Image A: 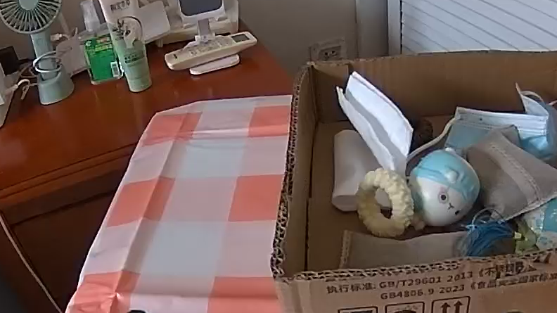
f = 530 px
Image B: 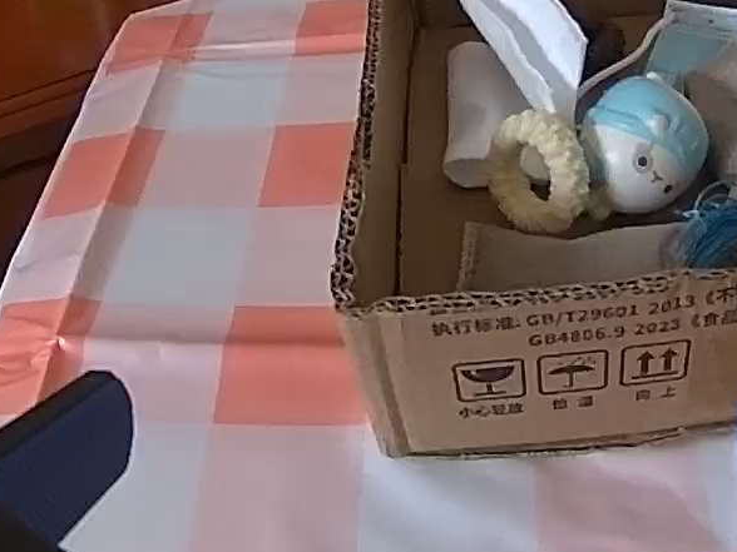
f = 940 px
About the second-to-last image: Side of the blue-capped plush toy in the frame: right.
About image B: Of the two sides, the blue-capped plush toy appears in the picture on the right.
